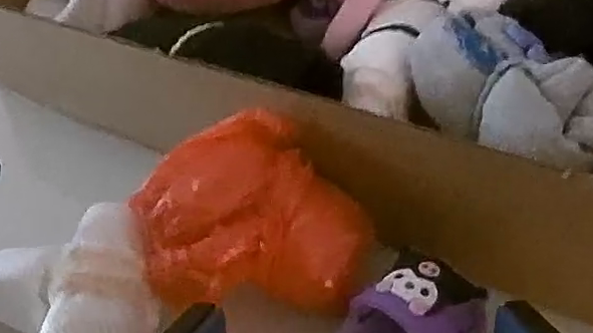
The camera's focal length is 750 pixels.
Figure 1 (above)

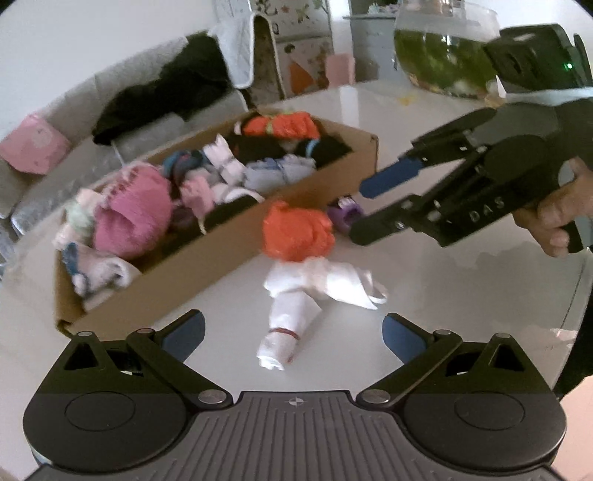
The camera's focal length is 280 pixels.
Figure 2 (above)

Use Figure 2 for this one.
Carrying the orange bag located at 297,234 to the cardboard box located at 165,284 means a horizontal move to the left in the frame.
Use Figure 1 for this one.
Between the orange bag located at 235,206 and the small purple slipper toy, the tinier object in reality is the small purple slipper toy.
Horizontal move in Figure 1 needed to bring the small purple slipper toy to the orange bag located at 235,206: left.
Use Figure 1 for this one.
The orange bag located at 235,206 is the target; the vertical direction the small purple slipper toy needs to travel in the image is up.
